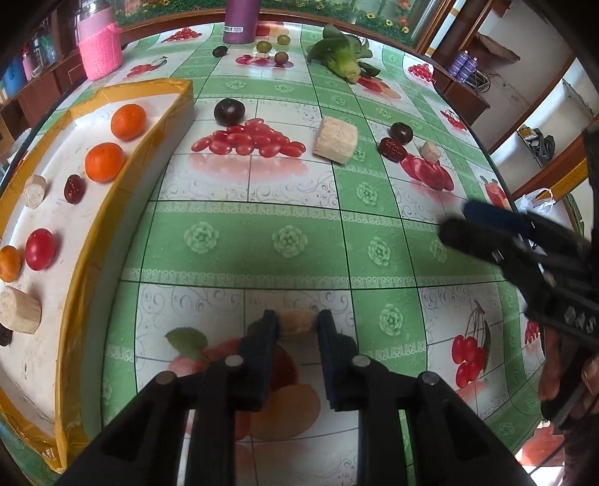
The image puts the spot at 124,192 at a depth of 9.9 cm.
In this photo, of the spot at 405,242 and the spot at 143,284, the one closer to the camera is the spot at 143,284.
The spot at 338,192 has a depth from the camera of 17.4 cm.
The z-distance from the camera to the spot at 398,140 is 22.2 cm.
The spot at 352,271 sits 15.2 cm from the camera.
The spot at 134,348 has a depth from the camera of 10.3 cm.
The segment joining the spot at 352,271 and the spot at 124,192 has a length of 15.2 cm.
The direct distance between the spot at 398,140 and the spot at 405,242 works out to 13.5 cm.
